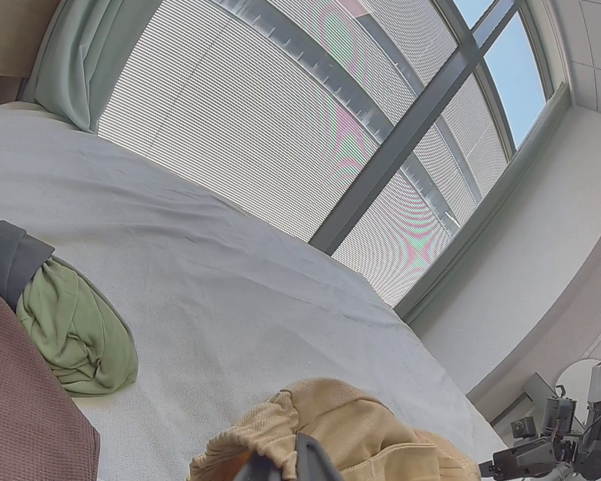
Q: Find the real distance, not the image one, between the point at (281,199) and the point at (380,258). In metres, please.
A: ~0.82 m
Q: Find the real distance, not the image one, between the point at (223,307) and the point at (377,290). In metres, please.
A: ~1.72 m
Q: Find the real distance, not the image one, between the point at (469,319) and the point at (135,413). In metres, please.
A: ~2.24 m
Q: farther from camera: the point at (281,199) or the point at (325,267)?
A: the point at (281,199)
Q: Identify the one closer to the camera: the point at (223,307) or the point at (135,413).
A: the point at (135,413)
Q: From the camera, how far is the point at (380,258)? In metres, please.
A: ~1.81 m
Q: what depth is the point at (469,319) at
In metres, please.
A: ~1.81 m
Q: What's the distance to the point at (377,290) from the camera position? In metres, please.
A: ~1.95 m
